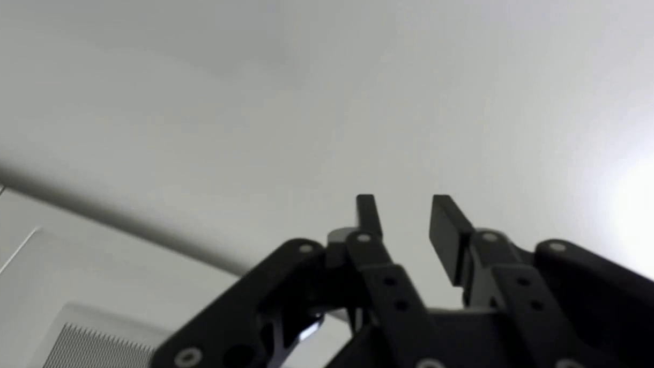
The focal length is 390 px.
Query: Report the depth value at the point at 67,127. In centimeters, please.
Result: Looks like 26.6 cm.
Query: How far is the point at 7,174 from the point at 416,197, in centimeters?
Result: It's about 31.3 cm.
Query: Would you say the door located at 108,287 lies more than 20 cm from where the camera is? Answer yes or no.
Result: Yes.
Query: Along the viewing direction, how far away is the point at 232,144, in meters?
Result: 0.272 m or so.
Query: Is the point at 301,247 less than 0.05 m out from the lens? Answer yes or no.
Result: No.
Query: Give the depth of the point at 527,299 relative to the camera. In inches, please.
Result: Its depth is about 3.5 in.
